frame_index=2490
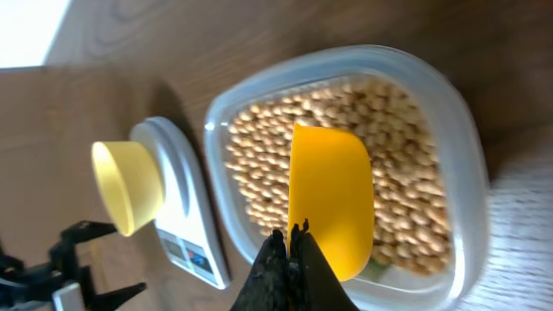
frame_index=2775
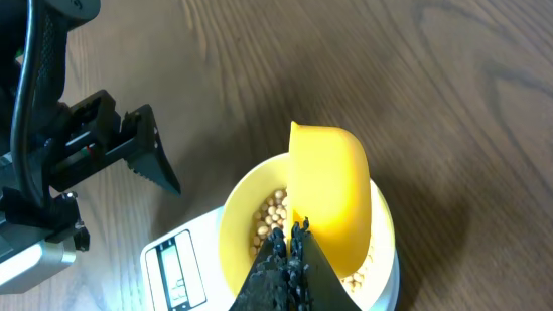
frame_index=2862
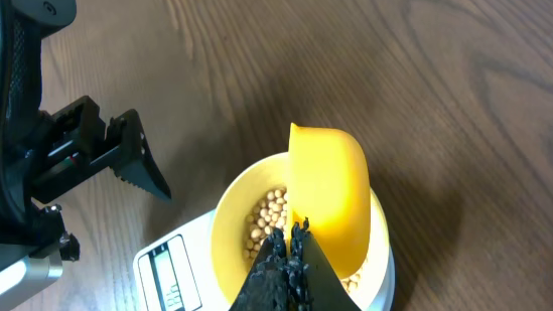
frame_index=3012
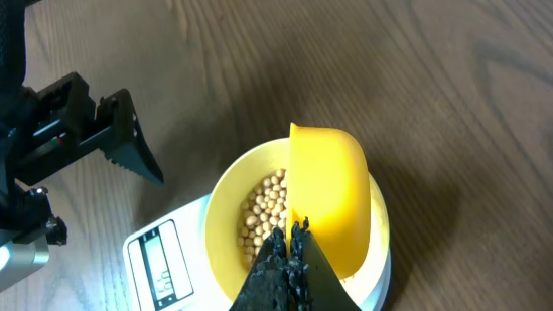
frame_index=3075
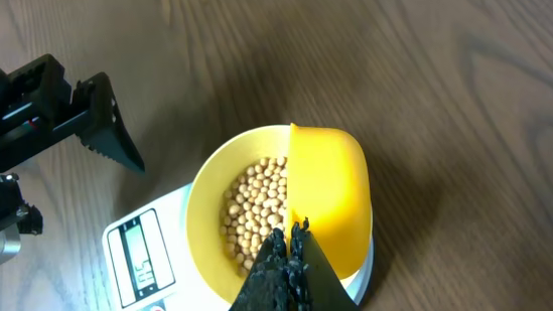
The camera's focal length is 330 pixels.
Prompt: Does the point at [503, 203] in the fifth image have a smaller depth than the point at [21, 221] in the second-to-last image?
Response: No

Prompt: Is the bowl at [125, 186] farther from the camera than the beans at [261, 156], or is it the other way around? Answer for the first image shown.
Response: The bowl

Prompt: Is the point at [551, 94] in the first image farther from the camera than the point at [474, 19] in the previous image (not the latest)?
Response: No

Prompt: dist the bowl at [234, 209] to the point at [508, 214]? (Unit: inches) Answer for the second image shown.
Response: 8.6 in

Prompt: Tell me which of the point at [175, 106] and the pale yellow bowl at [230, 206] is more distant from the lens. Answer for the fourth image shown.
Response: The point at [175, 106]

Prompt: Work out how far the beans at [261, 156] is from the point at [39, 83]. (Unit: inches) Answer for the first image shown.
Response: 42.9 in

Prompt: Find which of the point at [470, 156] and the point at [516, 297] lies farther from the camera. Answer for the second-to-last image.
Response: The point at [470, 156]

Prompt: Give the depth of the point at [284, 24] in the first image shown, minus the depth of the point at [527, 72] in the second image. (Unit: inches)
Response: -2.3 in

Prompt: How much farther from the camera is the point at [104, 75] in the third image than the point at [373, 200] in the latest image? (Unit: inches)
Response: 6.7 in

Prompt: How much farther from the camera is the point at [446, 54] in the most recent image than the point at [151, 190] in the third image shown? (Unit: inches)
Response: 1.6 in

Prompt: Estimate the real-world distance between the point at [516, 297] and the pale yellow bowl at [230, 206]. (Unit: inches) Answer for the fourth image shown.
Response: 8.6 in

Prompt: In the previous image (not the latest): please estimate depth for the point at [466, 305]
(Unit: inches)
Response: 9.6 in

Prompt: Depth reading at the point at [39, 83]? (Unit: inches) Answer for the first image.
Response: 39.2 in

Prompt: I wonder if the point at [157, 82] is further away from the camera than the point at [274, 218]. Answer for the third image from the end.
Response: Yes

